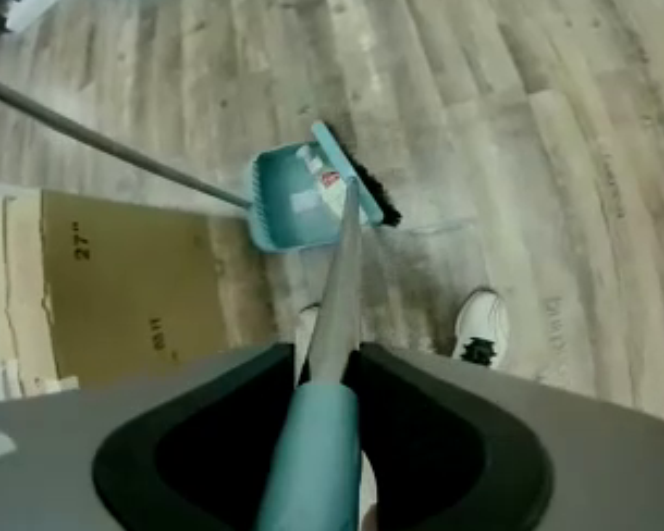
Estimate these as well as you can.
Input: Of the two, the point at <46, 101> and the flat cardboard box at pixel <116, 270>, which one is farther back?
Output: the point at <46, 101>
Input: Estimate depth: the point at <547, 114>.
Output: around 58.9 cm
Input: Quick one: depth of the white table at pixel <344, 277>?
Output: No white table in view, so I can't say.
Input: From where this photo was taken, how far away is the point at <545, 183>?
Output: around 60.7 cm
